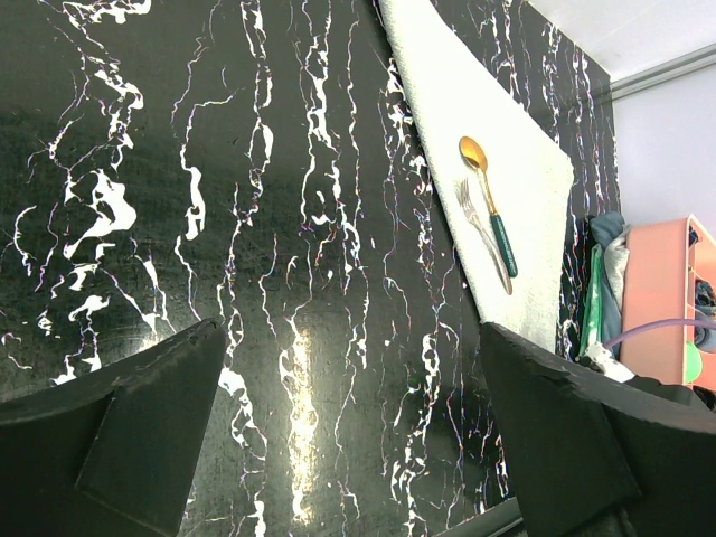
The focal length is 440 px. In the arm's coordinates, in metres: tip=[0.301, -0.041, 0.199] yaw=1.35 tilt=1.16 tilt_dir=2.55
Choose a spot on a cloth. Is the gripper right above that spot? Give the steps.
Cloth: pixel (455, 100)
Spot straight below the gripper: (177, 332)
Error right in the image ≈ 0.295 m
Error up in the image ≈ 0.277 m
Image right, in the arm's axes = (cos(yaw), sin(yaw)) = (cos(1.35), sin(1.35)) = (0.219, 0.976)
Image up, in the arm's axes = (-sin(yaw), cos(yaw)) = (-0.976, 0.219)
Move = error right × image right + error up × image up = 0.295 × (0.219, 0.976) + 0.277 × (-0.976, 0.219) = (-0.206, 0.349) m
Target = tip + move = (0.301, -0.041) + (-0.206, 0.349) = (0.095, 0.308) m
Length of the move = √((-0.206)² + 0.349²) = 0.405 m
Lined up (within 0.02 m)? 0.405 ≥ 0.02, so no
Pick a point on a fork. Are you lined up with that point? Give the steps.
Fork: pixel (463, 195)
Spot straight below the gripper: (177, 332)
Error right in the image ≈ 0.310 m
Error up in the image ≈ 0.164 m
Image right, in the arm's axes = (cos(yaw), sin(yaw)) = (cos(1.35), sin(1.35)) = (0.219, 0.976)
Image up, in the arm's axes = (-sin(yaw), cos(yaw)) = (-0.976, 0.219)
Move = error right × image right + error up × image up = 0.310 × (0.219, 0.976) + 0.164 × (-0.976, 0.219) = (-0.092, 0.338) m
Target = tip + move = (0.301, -0.041) + (-0.092, 0.338) = (0.209, 0.297) m
Length of the move = √((-0.092)² + 0.338²) = 0.350 m
Lined up (within 0.02 m)? 0.350 ≥ 0.02, so no
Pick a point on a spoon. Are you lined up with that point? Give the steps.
Spoon: pixel (471, 150)
Spot straight below the gripper: (177, 332)
Error right in the image ≈ 0.321 m
Error up in the image ≈ 0.222 m
Image right, in the arm's axes = (cos(yaw), sin(yaw)) = (cos(1.35), sin(1.35)) = (0.219, 0.976)
Image up, in the arm's axes = (-sin(yaw), cos(yaw)) = (-0.976, 0.219)
Move = error right × image right + error up × image up = 0.321 × (0.219, 0.976) + 0.222 × (-0.976, 0.219) = (-0.146, 0.362) m
Target = tip + move = (0.301, -0.041) + (-0.146, 0.362) = (0.155, 0.321) m
Length of the move = √((-0.146)² + 0.362²) = 0.390 m
Lined up (within 0.02 m)? 0.390 ≥ 0.02, so no
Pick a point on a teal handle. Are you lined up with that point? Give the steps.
Teal handle: pixel (503, 243)
Spot straight below the gripper: (177, 332)
Error right in the image ≈ 0.381 m
Error up in the image ≈ 0.116 m
Image right, in the arm's axes = (cos(yaw), sin(yaw)) = (cos(1.35), sin(1.35)) = (0.219, 0.976)
Image up, in the arm's axes = (-sin(yaw), cos(yaw)) = (-0.976, 0.219)
Move = error right × image right + error up × image up = 0.381 × (0.219, 0.976) + 0.116 × (-0.976, 0.219) = (-0.030, 0.397) m
Target = tip + move = (0.301, -0.041) + (-0.030, 0.397) = (0.271, 0.356) m
Length of the move = √((-0.030)² + 0.397²) = 0.398 m
Lined up (within 0.02 m)? 0.398 ≥ 0.02, so no
